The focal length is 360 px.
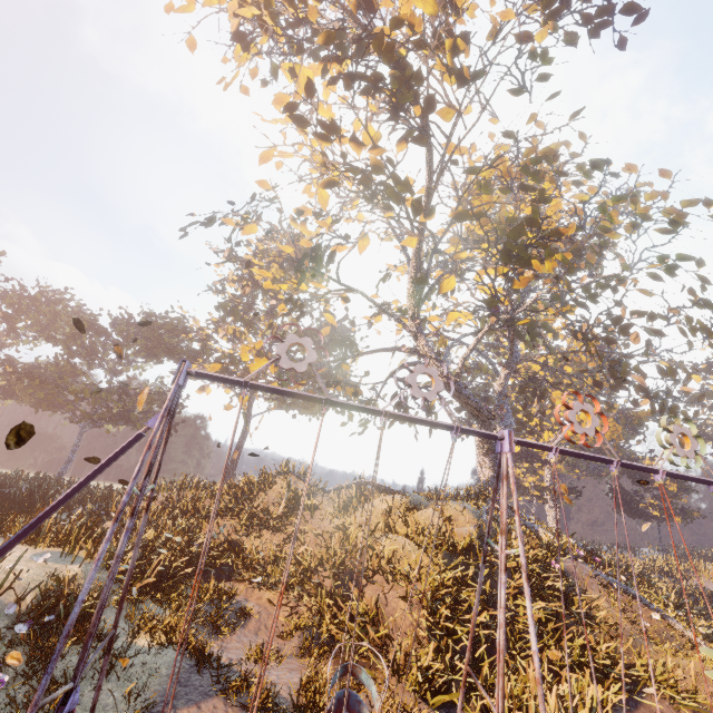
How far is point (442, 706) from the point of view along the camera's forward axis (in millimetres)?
9047

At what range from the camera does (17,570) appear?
10062 millimetres

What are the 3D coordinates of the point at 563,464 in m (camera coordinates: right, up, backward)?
(26.00, -13.52, -44.84)

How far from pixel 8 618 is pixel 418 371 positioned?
36.2 feet

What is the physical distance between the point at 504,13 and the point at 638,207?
9.44 m

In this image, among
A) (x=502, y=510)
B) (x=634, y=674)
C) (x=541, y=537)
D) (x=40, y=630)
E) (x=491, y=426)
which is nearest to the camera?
(x=502, y=510)

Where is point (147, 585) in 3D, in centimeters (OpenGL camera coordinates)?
(-684, -750, -1167)

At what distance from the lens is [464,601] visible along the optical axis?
11820 mm

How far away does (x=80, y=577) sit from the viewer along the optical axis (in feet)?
35.7

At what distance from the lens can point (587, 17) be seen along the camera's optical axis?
12.0 metres

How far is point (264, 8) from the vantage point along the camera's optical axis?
41.7ft

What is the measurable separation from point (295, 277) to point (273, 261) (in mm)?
3876

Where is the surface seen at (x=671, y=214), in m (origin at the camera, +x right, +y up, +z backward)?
(12.47, 5.63, -14.12)

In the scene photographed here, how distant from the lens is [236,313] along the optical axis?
3350 centimetres

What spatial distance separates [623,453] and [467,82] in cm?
5314

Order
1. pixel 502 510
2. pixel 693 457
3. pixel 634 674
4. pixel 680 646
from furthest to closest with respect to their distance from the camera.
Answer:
pixel 680 646, pixel 634 674, pixel 693 457, pixel 502 510

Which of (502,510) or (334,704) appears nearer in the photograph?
(502,510)

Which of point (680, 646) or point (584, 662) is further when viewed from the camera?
point (680, 646)

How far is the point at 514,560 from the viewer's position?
12.8 meters

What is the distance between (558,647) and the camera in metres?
10.8

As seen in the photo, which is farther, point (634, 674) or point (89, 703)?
point (634, 674)

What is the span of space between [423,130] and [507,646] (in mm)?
19743

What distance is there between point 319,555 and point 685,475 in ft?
38.6
